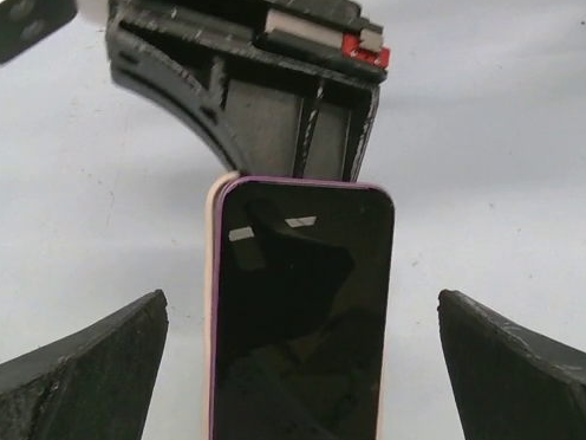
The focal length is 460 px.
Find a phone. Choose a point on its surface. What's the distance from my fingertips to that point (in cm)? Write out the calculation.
Where the fingertips would meet: pixel (301, 298), depth ≈ 14.9 cm
Phone: pixel (299, 263), depth ≈ 17.5 cm
Forward = object depth − fingertip depth = 17.5 − 14.9 = 2.6 cm
Right of the fingertips ≈ -0.1 cm
Down from the fingertips ≈ -1.0 cm
Total distance = √(forward² + right² + down²) = √(2.6² + (-0.1)² + (-1.0)²) = 2.8 cm
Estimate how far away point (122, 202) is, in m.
0.393
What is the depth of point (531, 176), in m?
0.312
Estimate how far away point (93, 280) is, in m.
0.372
